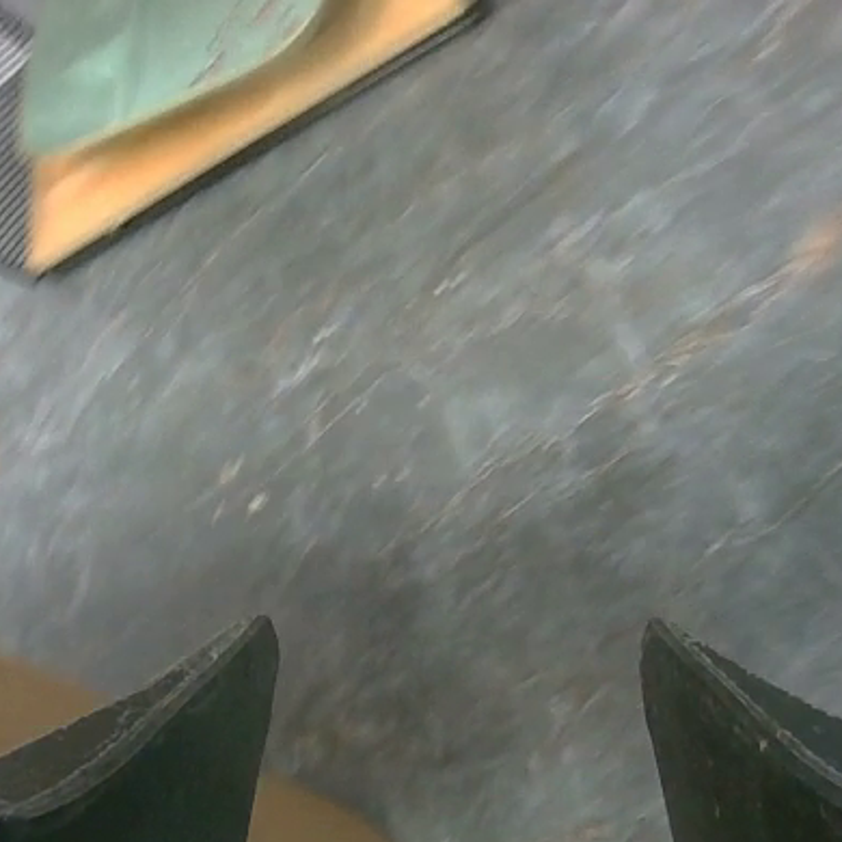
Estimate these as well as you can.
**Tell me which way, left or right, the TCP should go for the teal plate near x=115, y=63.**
Left

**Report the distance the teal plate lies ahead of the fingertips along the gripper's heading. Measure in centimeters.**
37.0 centimeters

